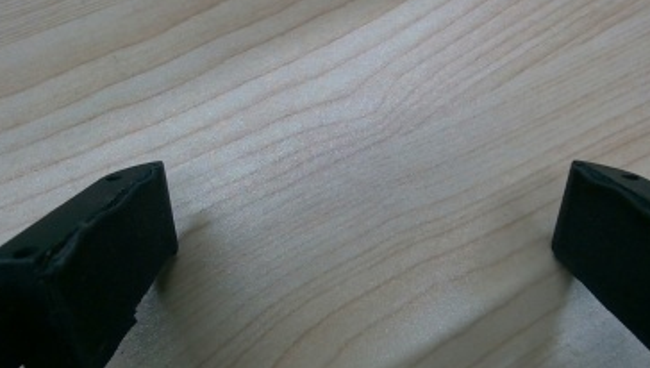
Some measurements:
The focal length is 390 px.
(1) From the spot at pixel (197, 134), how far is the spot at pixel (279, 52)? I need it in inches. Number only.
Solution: 1.4
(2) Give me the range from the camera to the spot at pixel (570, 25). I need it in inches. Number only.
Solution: 4.9
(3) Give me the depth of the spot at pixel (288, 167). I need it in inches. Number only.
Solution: 4.1
